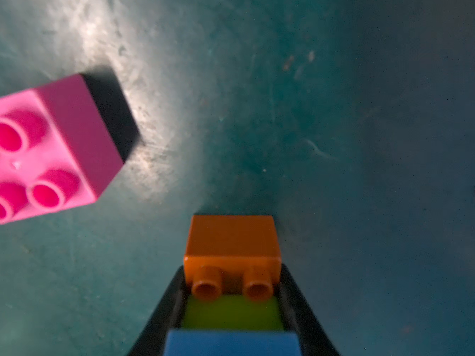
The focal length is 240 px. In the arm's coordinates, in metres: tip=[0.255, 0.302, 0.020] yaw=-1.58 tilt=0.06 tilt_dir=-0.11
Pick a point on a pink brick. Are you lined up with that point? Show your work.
Pink brick: pixel (33, 146)
Spot straight below the gripper: (236, 267)
Offset right in the image ≈ -0.054 m
Offset up in the image ≈ 0.062 m
Image right, in the arm's axes = (cos(yaw), sin(yaw)) = (cos(-1.58), sin(-1.58)) = (-0.009, -1.000)
Image up, in the arm's axes = (-sin(yaw), cos(yaw)) = (1.000, -0.009)
Move = offset right · image right + offset up · image up = -0.054 · (-0.009, -1.000) + 0.062 · (1.000, -0.009) = (0.062, 0.053) m
Target = tip + move = (0.255, 0.302) + (0.062, 0.053) = (0.317, 0.355) m
Distance to move = √(0.062² + 0.053²) = 0.082 m
Lined up (within 0.02 m)? 0.082 ≥ 0.02, so no
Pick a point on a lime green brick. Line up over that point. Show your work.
Lime green brick: pixel (232, 314)
Spot straight below the gripper: (236, 267)
Offset right in the image ≈ -0.003 m
Offset up in the image ≈ 0.016 m, after correcting for the viewing angle (in raw pixels, the point is below the landing spot)
Image right, in the arm's axes = (cos(yaw), sin(yaw)) = (cos(-1.58), sin(-1.58)) = (-0.009, -1.000)
Image up, in the arm's axes = (-sin(yaw), cos(yaw)) = (1.000, -0.009)
Move = offset right · image right + offset up · image up = -0.003 · (-0.009, -1.000) + 0.016 · (1.000, -0.009) = (0.016, 0.003) m
Target = tip + move = (0.255, 0.302) + (0.016, 0.003) = (0.271, 0.305) m
Distance to move = √(0.016² + 0.003²) = 0.016 m
Lined up to begin with (within 0.02 m)? 0.016 < 0.02, so yes
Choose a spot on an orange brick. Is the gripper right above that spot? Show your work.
Orange brick: pixel (230, 242)
Spot straight below the gripper: (236, 267)
Offset right in the image ≈ -0.003 m
Offset up in the image ≈ 0.028 m
Image right, in the arm's axes = (cos(yaw), sin(yaw)) = (cos(-1.58), sin(-1.58)) = (-0.009, -1.000)
Image up, in the arm's axes = (-sin(yaw), cos(yaw)) = (1.000, -0.009)
Move = offset right · image right + offset up · image up = -0.003 · (-0.009, -1.000) + 0.028 · (1.000, -0.009) = (0.028, 0.003) m
Target = tip + move = (0.255, 0.302) + (0.028, 0.003) = (0.283, 0.305) m
Distance to move = √(0.028² + 0.003²) = 0.028 m
Lined up (within 0.02 m)? 0.028 ≥ 0.02, so no
